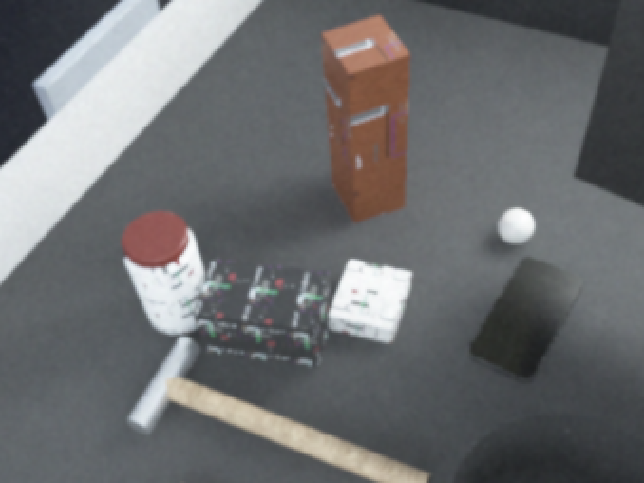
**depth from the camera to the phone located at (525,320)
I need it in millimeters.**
868

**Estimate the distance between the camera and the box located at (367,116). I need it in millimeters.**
861

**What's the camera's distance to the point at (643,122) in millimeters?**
758

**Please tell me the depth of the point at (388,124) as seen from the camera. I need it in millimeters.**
881

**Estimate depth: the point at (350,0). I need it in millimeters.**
1284

